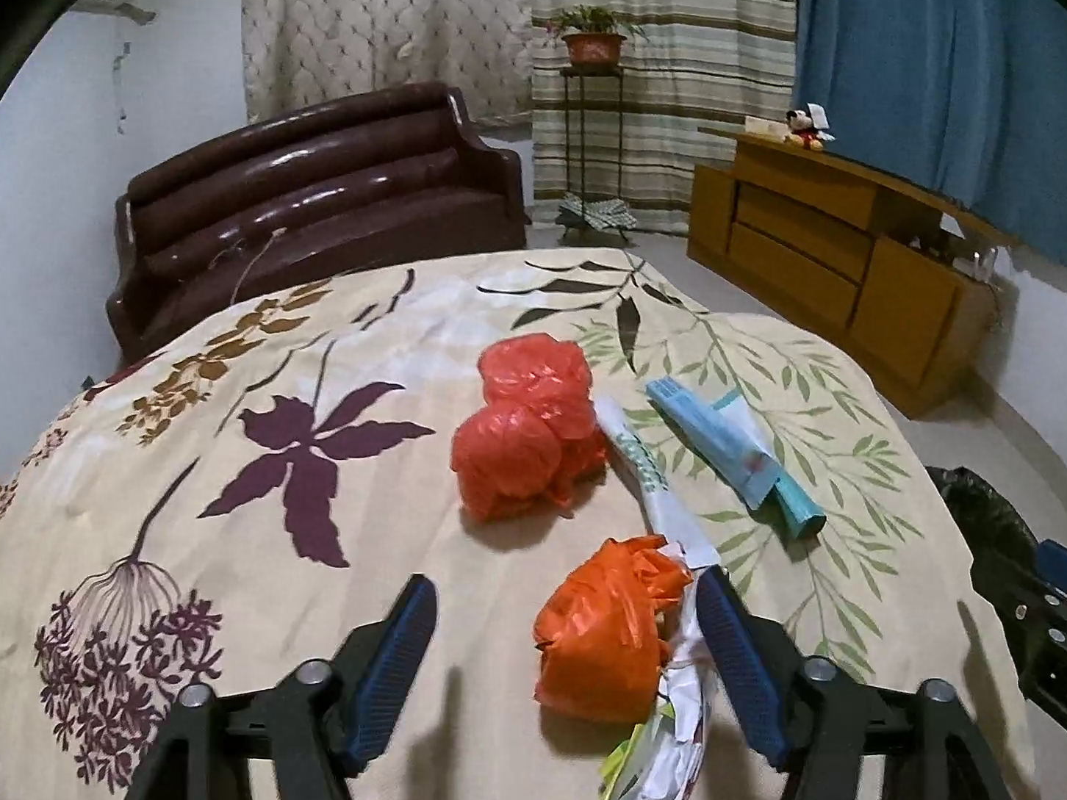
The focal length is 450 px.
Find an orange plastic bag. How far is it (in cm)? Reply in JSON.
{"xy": [602, 634], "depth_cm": 10.3}
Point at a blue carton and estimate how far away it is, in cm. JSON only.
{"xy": [735, 451], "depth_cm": 17.9}
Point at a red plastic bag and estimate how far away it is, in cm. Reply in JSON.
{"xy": [528, 435], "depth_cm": 15.9}
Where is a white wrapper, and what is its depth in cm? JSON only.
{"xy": [644, 457], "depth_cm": 18.2}
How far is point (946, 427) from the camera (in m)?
1.111
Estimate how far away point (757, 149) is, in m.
1.260
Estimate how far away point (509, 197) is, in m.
1.751
